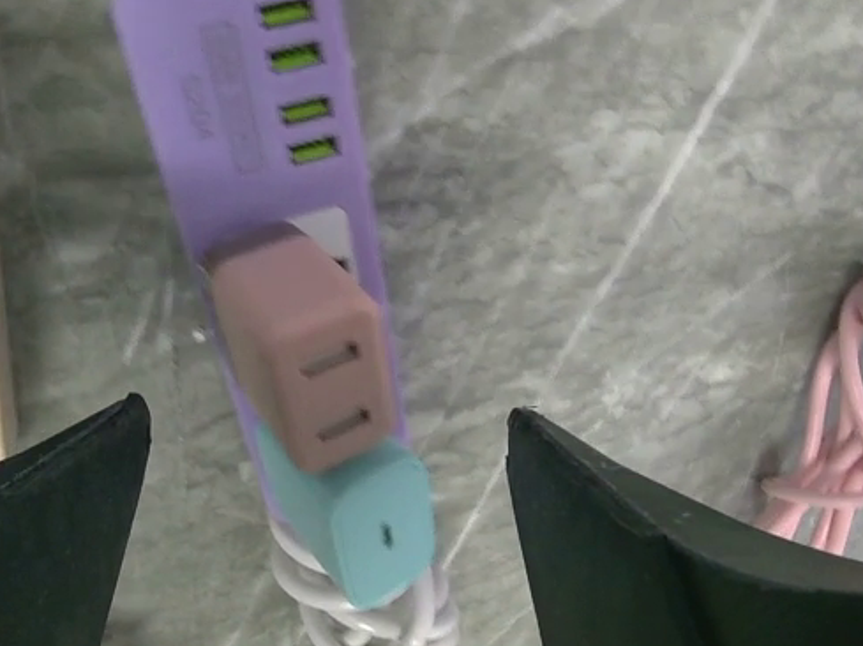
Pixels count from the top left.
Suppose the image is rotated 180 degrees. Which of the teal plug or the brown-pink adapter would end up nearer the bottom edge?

the brown-pink adapter

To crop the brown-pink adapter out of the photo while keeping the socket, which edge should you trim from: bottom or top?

bottom

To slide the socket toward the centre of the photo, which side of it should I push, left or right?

left

